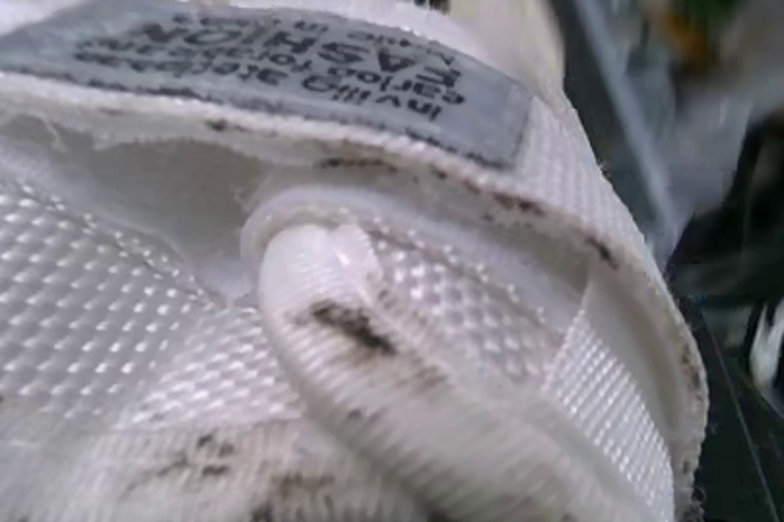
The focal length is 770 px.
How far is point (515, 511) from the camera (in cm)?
4.7
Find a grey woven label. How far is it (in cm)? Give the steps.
Position in the image: (259, 59)
Edges: (45, 18), (526, 114)
Span in pixels = √((526 − 45)² + (114 − 18)²) = 490 px
Real span ≈ 3.9 cm
Depth = focal length × real span ÷ span in pixels = 770 × 3.9 ÷ 490 = 6.1 cm
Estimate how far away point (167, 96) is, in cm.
5.3
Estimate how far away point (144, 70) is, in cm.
5.6
